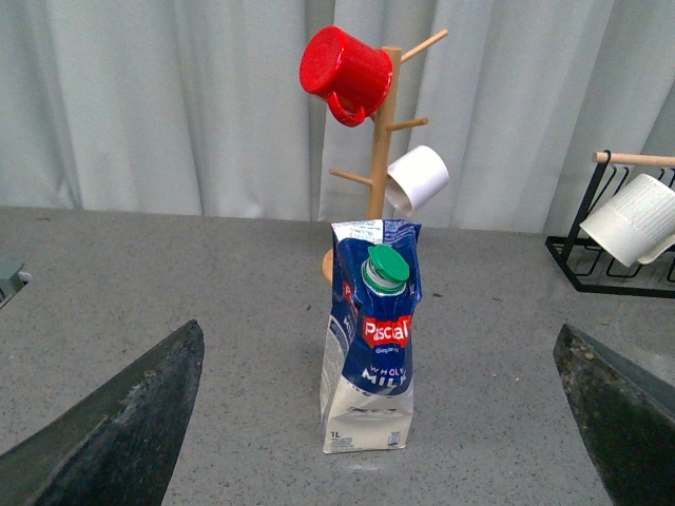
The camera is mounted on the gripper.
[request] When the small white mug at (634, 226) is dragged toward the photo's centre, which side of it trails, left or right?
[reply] right
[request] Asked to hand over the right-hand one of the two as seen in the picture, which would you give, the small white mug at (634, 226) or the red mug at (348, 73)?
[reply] the small white mug
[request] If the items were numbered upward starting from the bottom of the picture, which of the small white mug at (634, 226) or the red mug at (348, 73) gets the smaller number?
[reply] the small white mug
